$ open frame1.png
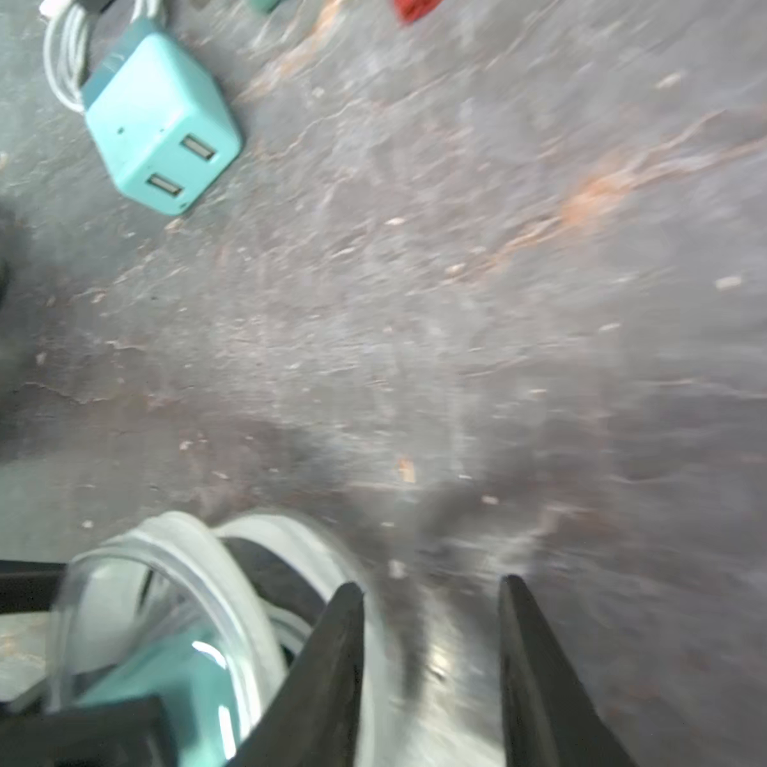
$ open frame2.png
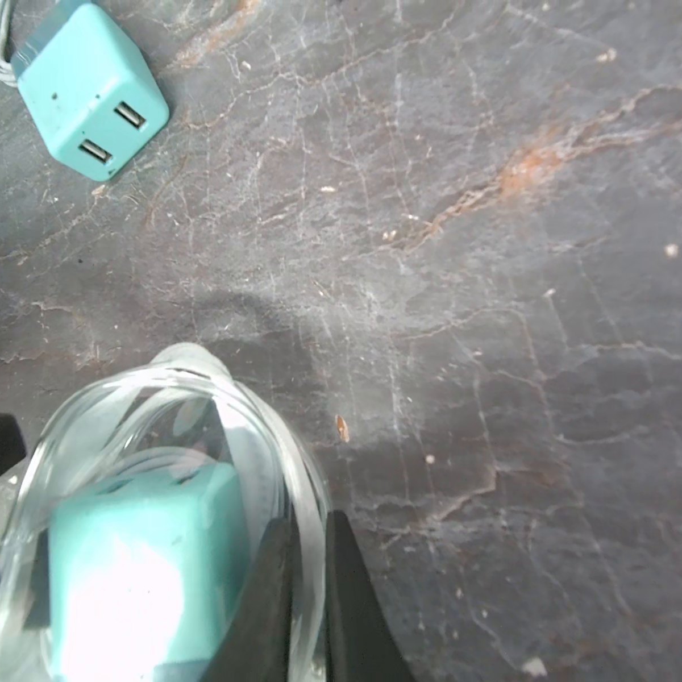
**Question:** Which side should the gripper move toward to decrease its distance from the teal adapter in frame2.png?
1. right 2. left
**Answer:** 2

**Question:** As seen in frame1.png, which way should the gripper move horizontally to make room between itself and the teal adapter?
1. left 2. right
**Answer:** 2

